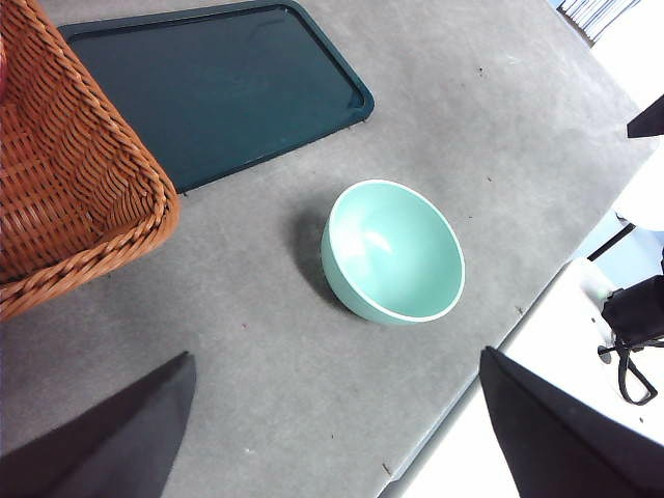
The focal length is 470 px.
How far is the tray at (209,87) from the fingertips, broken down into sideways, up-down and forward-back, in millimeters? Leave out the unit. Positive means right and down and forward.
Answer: (-115, -59, 329)
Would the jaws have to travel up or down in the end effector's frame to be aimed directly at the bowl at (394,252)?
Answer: down
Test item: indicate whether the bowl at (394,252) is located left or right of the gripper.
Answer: right
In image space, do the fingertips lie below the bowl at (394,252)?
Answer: yes
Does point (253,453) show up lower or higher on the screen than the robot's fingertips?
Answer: lower
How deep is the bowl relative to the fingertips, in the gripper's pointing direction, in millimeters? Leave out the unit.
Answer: 284
